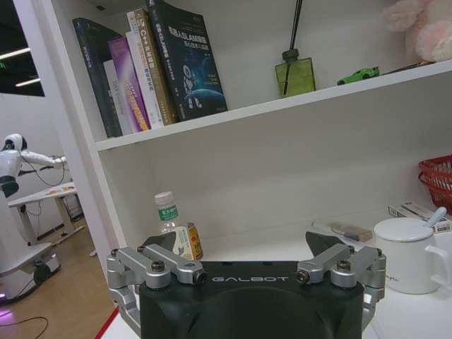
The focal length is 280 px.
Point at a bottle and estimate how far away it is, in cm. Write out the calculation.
Position in the image: (168, 213)
Edge pixels: (158, 213), (177, 210)
Span in pixels = sqrt((177 - 158)^2 + (213 - 210)^2) = 19 px
Physical span: about 4.0 cm
Depth = focal length * physical span / span in pixels = 280 * 4.0 / 19 = 58.9 cm
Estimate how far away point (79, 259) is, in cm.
289.0
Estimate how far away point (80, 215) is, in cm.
407.1
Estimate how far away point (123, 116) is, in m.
0.61
